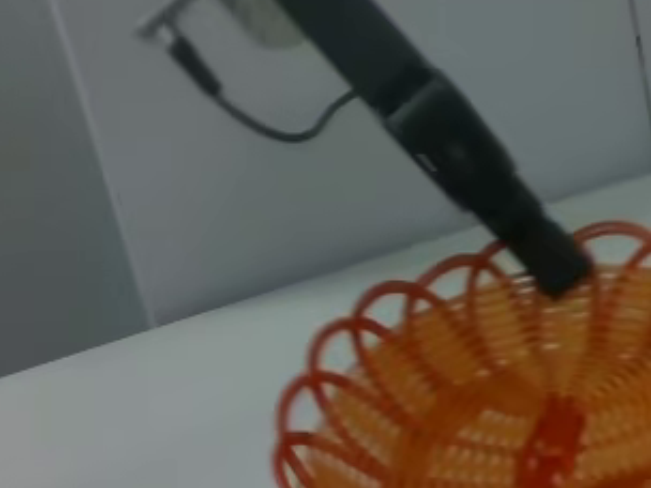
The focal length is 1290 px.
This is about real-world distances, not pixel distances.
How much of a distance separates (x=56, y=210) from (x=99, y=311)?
10.1cm

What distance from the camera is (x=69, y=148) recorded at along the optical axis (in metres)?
1.186

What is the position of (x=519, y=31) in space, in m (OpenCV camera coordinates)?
(0.138, -0.153, 0.923)

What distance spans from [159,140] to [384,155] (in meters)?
0.154

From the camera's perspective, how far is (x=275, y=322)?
0.802 m

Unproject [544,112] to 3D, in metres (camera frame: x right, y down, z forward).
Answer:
(0.160, -0.097, 0.939)

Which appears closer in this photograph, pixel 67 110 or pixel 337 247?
pixel 337 247

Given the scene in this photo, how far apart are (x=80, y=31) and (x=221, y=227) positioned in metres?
0.154

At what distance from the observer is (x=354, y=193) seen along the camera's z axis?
0.907 m

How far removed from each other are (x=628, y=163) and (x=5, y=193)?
0.555 m

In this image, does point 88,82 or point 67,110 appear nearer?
point 88,82

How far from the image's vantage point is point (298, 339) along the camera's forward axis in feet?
2.472

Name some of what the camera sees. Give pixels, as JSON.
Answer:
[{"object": "tilted basket", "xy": [521, 427]}]

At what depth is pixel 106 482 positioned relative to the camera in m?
0.601

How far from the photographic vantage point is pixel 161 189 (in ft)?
2.858

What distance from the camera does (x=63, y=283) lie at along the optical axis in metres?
1.212

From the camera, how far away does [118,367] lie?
79.0 cm
